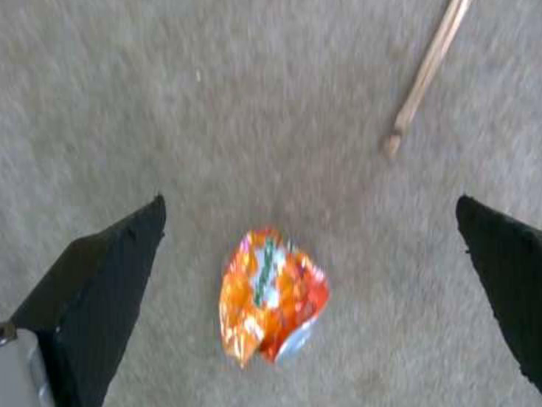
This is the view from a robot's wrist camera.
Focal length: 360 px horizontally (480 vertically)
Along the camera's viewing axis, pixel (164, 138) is 377mm out.
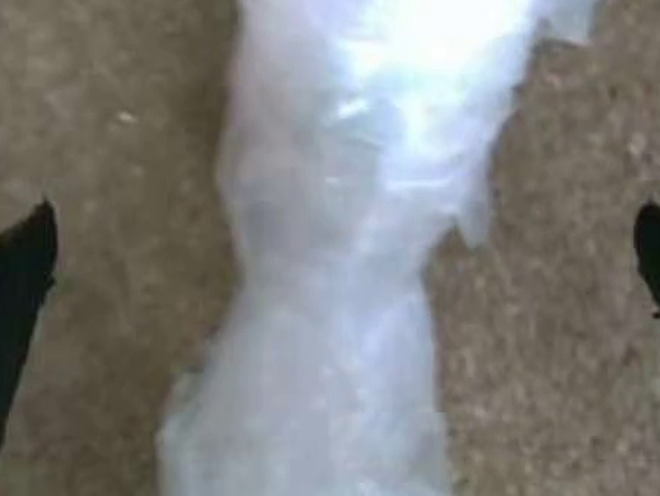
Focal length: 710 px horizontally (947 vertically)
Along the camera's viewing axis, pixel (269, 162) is 122mm out.
